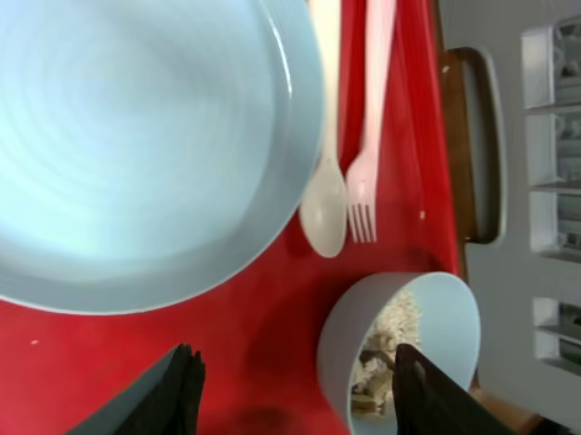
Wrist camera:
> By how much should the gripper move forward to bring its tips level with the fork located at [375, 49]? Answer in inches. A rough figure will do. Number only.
7
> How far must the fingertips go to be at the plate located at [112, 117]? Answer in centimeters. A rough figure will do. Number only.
13
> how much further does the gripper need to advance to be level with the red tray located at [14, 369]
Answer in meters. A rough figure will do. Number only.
0.05
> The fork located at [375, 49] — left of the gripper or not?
no
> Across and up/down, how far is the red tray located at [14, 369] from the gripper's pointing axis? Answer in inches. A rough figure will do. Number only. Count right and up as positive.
(-5, -2)
